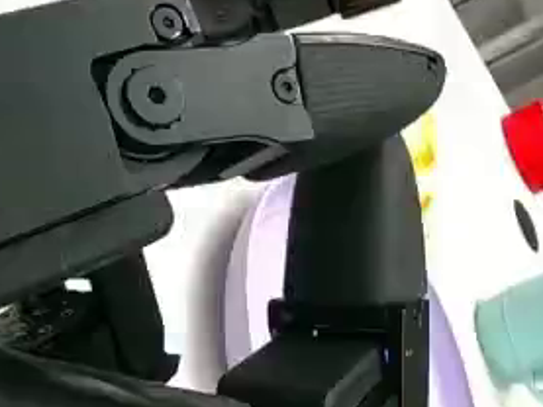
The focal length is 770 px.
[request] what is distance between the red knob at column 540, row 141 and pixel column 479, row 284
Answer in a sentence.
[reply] The estimated distance from pixel column 479, row 284 to the red knob at column 540, row 141 is 27.9 cm.
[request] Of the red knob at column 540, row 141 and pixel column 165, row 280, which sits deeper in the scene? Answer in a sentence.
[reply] Of the red knob at column 540, row 141 and pixel column 165, row 280, the camera is farther from the red knob at column 540, row 141.
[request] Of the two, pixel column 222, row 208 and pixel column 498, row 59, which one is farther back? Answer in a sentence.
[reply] Of pixel column 222, row 208 and pixel column 498, row 59, the camera is farther from pixel column 498, row 59.
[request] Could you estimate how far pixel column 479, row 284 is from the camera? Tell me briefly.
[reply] Pixel column 479, row 284 sits 56.4 cm from the camera.
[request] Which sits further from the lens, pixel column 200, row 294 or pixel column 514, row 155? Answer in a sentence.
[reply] Of pixel column 514, row 155 and pixel column 200, row 294, the more remote from the camera is pixel column 514, row 155.
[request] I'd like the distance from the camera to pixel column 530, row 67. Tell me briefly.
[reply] The depth of pixel column 530, row 67 is 193.4 cm.
